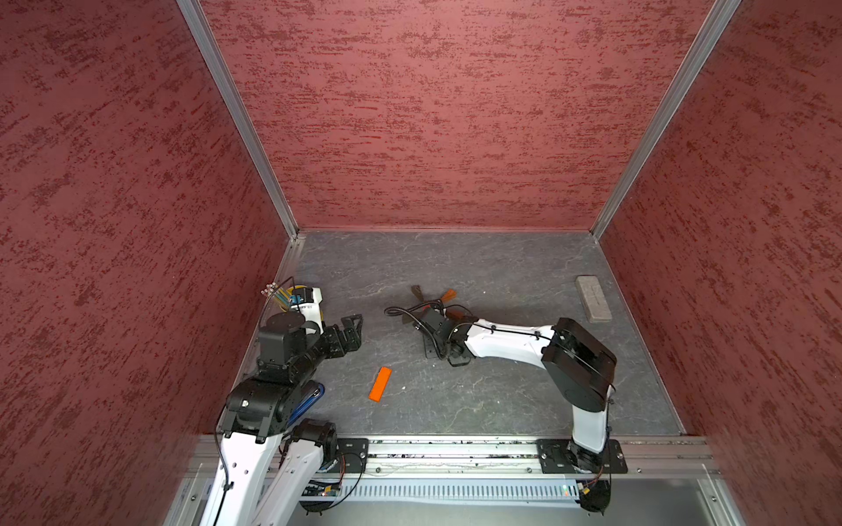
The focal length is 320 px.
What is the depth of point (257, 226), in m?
1.026
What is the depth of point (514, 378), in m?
0.878
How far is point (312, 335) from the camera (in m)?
0.596
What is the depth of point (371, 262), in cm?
114.2
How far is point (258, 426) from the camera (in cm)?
43.2
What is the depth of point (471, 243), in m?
1.200
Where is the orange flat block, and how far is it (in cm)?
(383, 376), 87.2 cm
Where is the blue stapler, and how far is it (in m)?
(299, 412), 0.807 m
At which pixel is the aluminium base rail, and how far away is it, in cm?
(384, 454), 76.8 cm
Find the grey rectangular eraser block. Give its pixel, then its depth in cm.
(589, 286), 103.7 cm
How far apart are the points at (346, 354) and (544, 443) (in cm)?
53.8
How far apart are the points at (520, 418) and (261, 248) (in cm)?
94.1
